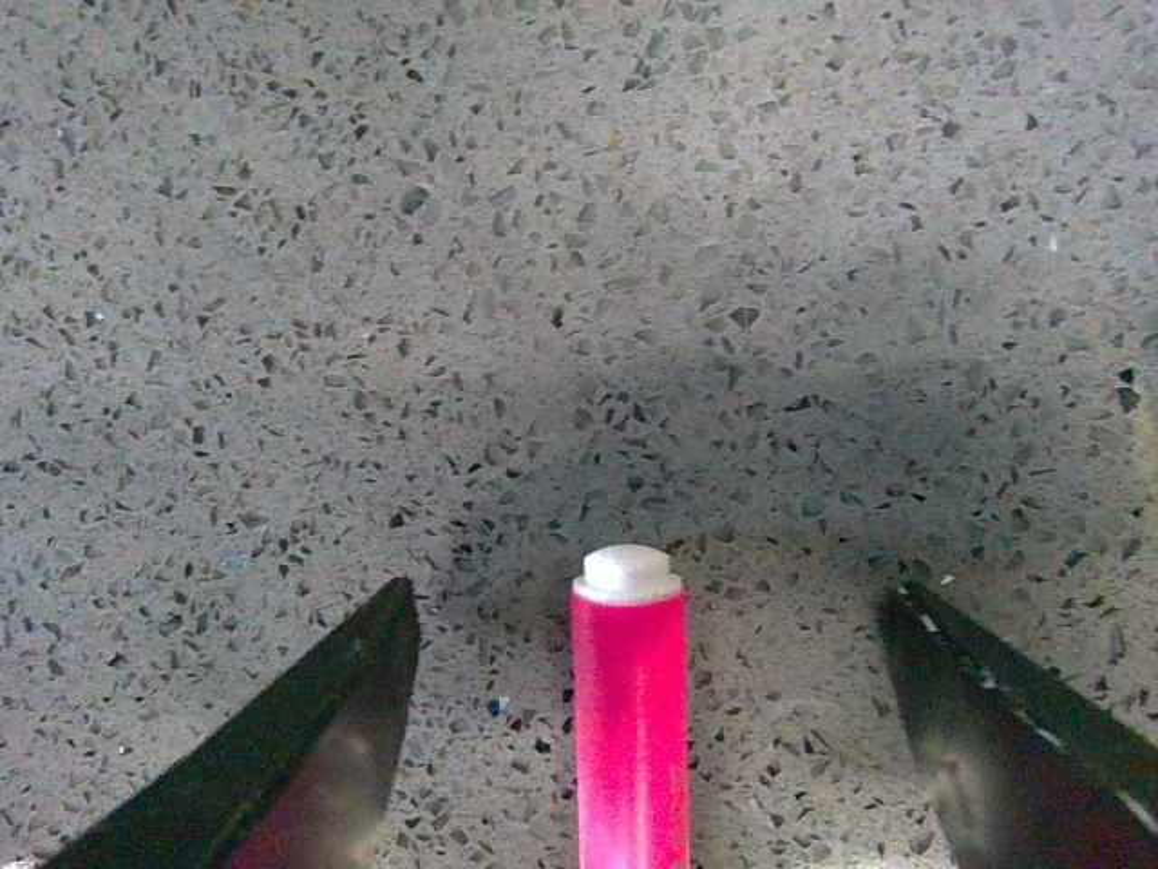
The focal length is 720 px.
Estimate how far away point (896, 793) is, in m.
0.098
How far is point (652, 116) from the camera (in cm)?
10.0
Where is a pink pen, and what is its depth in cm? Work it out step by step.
Position in the image: (628, 601)
Edges: (576, 707), (687, 706)
Apparent size = √((687 - 576)² + (707 - 706)²) = 111 px
Physical size ≈ 1.4 cm
Distance = focal length × physical size / apparent size = 720 × 1.4 / 111 = 9.1 cm
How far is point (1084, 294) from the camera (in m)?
0.094
